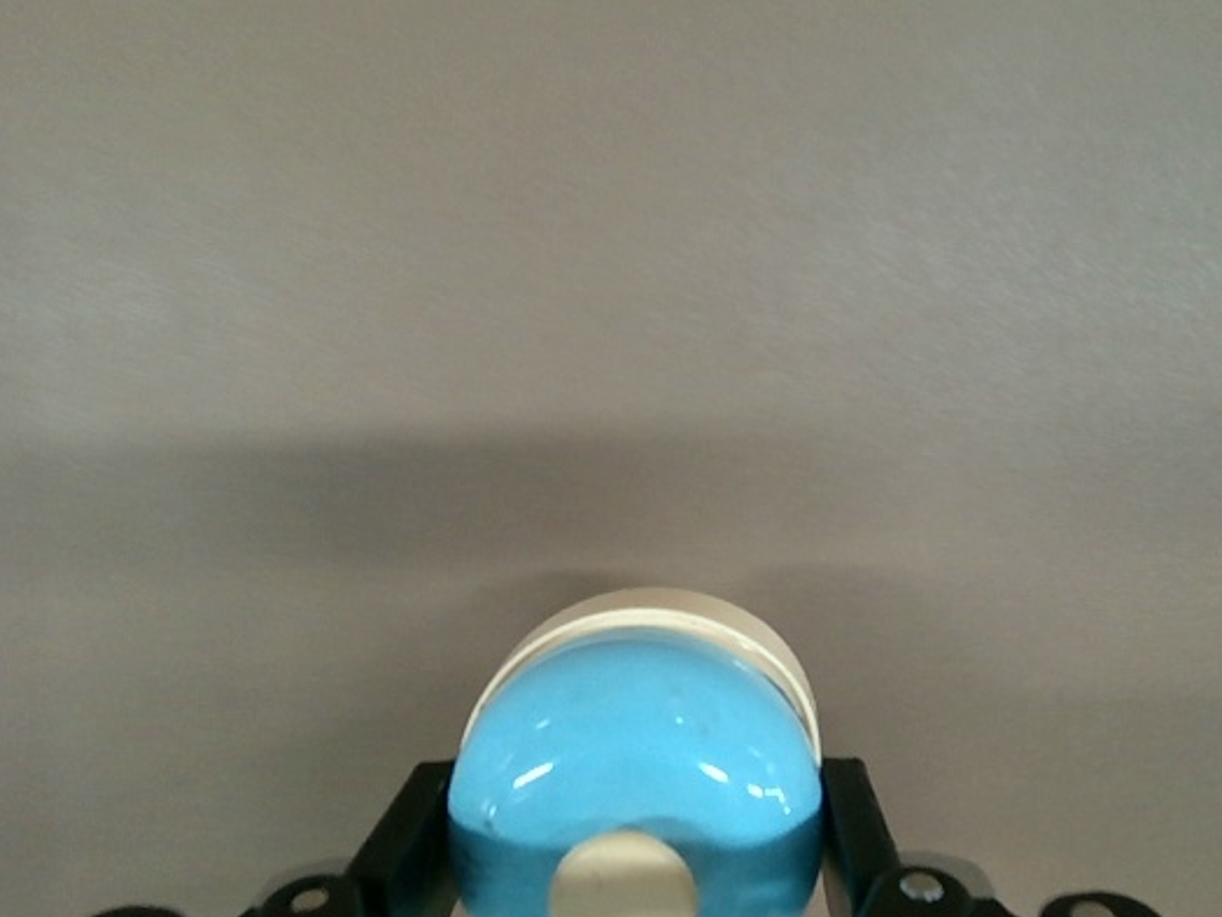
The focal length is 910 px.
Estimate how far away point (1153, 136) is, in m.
0.192
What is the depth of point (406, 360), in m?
0.201
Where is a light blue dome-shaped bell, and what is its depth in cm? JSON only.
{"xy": [637, 782], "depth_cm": 12.1}
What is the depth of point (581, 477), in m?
0.202
